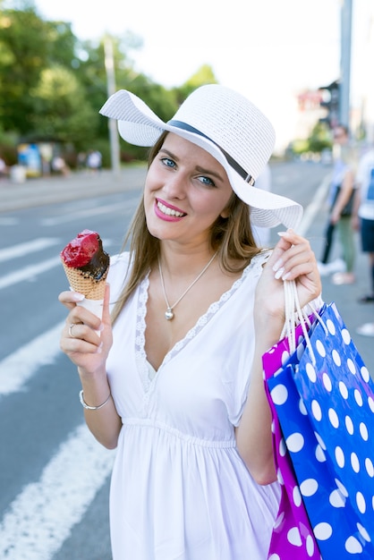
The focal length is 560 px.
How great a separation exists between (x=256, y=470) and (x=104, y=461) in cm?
219

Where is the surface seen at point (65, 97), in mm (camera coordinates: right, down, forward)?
(-9470, -14223, 43562)

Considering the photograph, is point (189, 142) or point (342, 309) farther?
point (342, 309)

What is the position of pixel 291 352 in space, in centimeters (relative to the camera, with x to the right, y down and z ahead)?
(22, 15, 118)

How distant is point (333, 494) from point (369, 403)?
27cm

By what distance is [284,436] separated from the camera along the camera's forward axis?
43.9 inches

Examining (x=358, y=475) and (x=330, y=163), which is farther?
(x=330, y=163)

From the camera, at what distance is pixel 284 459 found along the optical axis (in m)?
1.14

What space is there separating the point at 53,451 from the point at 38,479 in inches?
12.9

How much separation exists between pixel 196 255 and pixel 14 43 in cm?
4906

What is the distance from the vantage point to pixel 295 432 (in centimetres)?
110

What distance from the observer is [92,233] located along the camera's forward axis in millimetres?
1422

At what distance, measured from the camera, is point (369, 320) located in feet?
19.7

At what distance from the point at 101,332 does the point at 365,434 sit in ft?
2.40

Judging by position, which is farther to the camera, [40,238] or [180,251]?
[40,238]

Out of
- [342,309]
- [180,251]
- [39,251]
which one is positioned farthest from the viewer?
[39,251]

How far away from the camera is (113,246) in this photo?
280cm

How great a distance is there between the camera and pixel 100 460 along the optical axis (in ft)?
11.3

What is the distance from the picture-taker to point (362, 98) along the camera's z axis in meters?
45.1

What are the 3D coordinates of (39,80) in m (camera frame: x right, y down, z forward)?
(-12.02, -16.25, 45.53)

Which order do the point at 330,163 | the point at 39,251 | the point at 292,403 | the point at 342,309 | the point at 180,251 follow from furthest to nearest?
1. the point at 330,163
2. the point at 39,251
3. the point at 342,309
4. the point at 180,251
5. the point at 292,403

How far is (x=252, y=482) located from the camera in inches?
59.9

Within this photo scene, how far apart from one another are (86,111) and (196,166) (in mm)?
46447
